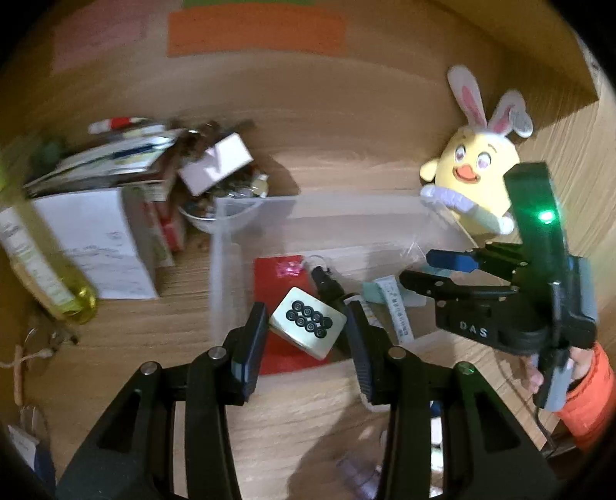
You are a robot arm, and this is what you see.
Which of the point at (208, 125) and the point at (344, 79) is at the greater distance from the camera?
The point at (344, 79).
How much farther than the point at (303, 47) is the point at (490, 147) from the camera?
4.5 centimeters.
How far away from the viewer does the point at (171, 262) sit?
23.7 centimeters.
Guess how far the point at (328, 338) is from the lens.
10.8 centimeters.
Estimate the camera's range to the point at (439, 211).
25.8 centimeters.
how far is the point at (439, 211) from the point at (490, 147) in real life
14.6 centimeters.
